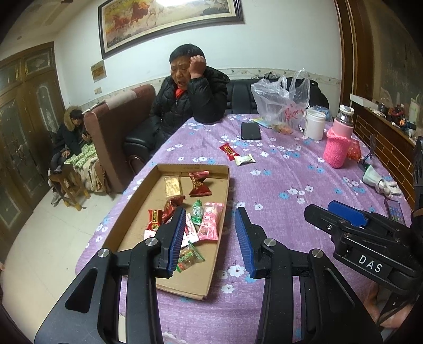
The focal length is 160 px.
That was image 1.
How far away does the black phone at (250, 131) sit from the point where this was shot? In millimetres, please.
628
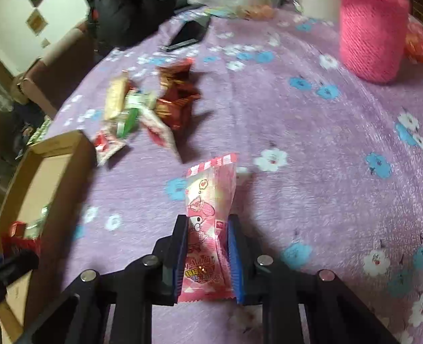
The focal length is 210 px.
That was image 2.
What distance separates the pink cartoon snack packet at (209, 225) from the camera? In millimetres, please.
110
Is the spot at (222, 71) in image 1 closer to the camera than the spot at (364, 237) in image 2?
no
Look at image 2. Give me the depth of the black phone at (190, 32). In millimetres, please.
347
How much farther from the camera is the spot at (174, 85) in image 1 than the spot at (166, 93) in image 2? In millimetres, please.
587
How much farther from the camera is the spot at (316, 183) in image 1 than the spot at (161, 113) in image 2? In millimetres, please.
178
